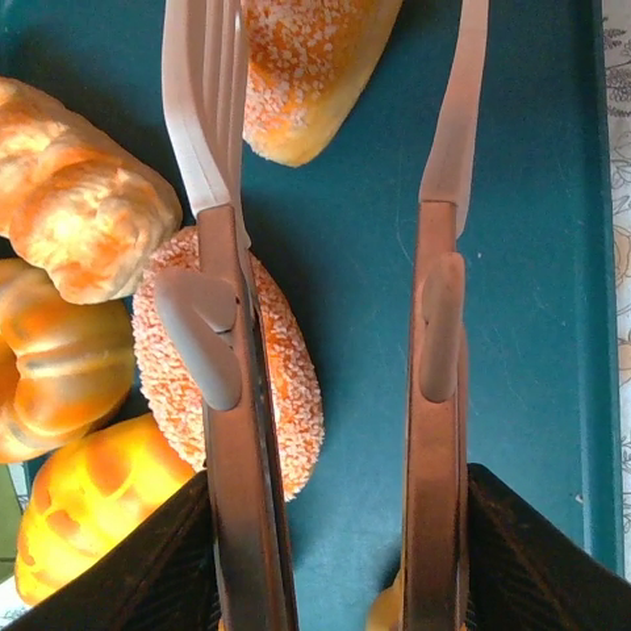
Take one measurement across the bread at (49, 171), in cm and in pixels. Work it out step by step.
Real size ≈ 5.9 cm
Edge pixels: (1, 236), (88, 121)
Size in the image = √((88 - 1)² + (236 - 121)²) = 144 px
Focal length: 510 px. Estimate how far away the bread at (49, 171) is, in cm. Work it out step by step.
Distance = focal length × real size / size in the image = 510 × 5.9 / 144 = 20.9 cm
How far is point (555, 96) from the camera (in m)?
0.18
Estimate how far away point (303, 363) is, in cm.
18.1
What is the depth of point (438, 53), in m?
0.19
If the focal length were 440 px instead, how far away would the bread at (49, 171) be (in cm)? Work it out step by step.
Distance = focal length × real size / size in the image = 440 × 5.9 / 144 = 18.0 cm
